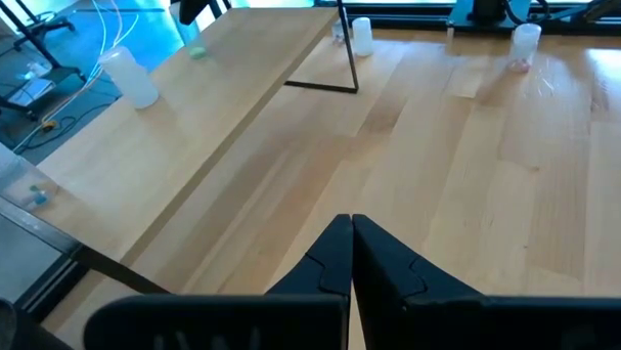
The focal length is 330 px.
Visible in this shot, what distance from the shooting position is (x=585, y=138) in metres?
0.395

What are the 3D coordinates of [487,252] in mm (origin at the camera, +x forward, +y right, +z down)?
(334, 182, 80)

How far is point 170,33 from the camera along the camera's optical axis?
3.213 metres

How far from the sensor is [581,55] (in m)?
0.495

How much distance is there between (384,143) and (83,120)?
2.821 metres

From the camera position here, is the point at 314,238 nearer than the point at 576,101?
Yes

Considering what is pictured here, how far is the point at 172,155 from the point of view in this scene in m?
0.316

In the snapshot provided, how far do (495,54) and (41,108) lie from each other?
348.0 cm

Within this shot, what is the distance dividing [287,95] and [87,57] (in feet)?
11.591

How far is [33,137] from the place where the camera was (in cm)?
257.9

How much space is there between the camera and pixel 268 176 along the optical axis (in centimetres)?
47.8

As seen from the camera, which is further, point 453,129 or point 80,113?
point 80,113

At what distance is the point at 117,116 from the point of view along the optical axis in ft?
1.275

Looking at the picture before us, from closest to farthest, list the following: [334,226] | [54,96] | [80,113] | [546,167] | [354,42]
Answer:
[334,226] → [546,167] → [354,42] → [80,113] → [54,96]

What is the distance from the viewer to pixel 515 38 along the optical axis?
1.605 ft

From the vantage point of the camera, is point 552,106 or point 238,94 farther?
point 552,106

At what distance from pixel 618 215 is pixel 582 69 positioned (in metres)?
0.264

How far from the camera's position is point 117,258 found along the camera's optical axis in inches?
9.78

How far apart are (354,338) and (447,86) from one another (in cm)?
40.1

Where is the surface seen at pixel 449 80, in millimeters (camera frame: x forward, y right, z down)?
(526, 224, -152)

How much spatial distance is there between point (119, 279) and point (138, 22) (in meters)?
4.151

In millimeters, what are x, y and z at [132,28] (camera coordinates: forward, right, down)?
(3528, -1879, -1552)

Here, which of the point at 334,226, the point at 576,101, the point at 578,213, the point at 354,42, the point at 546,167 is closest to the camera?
the point at 334,226
